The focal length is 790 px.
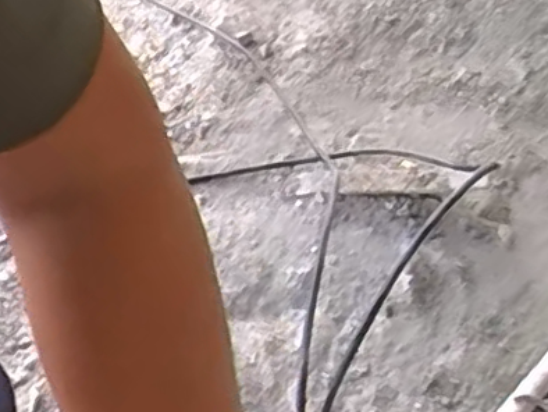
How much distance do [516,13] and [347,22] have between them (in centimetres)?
18.4

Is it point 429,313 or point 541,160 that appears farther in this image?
point 541,160

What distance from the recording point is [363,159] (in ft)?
2.37

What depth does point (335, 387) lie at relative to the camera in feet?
1.97

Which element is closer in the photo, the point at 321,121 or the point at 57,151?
the point at 57,151

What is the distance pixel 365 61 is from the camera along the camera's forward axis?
0.84m

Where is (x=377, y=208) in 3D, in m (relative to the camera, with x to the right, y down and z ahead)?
(0.088, 0.001, 0.695)

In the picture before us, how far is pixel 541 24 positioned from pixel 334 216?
36.2 centimetres

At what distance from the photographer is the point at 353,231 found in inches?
27.20

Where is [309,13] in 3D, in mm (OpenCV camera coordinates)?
(41, -227, 921)

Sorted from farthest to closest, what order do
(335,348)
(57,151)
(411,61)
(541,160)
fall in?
(411,61), (541,160), (335,348), (57,151)

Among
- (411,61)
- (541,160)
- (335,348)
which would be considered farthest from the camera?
(411,61)

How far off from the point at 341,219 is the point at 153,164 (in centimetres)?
41.8

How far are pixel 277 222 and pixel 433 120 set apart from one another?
0.656 feet

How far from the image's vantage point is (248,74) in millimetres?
813

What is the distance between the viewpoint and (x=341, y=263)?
668 mm

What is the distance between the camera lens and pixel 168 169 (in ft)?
0.98

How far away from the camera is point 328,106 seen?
2.598ft

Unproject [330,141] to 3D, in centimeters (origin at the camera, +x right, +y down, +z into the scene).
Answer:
(5.3, -6.3, 76.3)

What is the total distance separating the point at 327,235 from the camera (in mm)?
675

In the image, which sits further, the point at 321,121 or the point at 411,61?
the point at 411,61

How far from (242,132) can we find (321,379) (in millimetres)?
266

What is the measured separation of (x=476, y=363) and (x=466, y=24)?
0.43 meters
